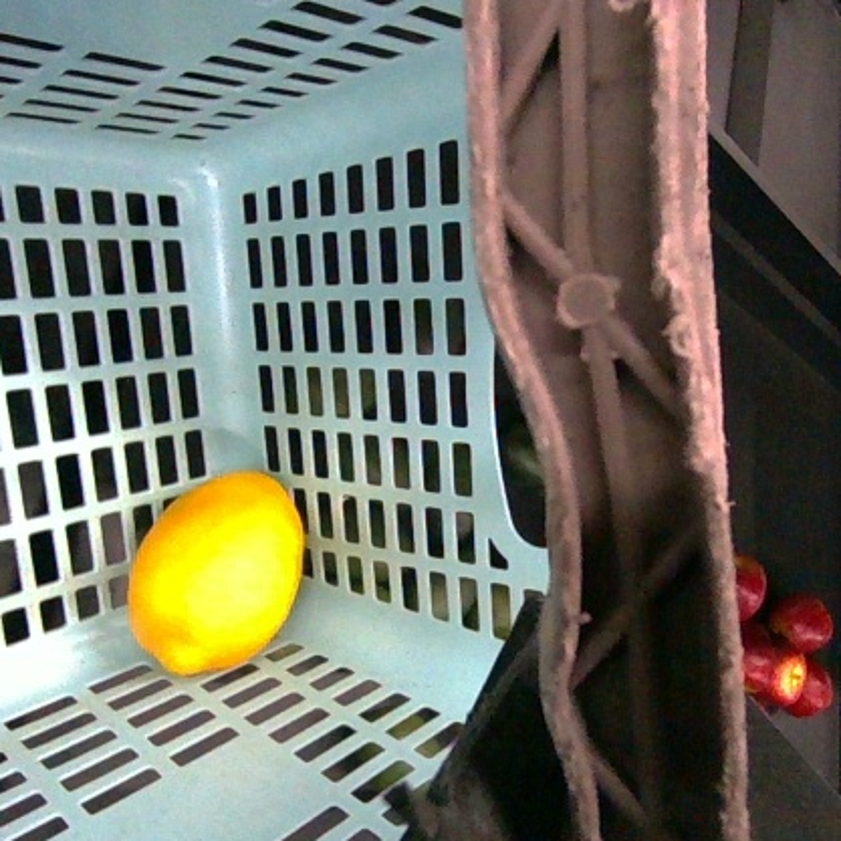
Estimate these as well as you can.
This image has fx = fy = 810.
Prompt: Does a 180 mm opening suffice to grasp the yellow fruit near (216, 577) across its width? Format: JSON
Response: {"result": true}

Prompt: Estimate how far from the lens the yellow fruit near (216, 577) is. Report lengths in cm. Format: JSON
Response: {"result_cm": 30.0}

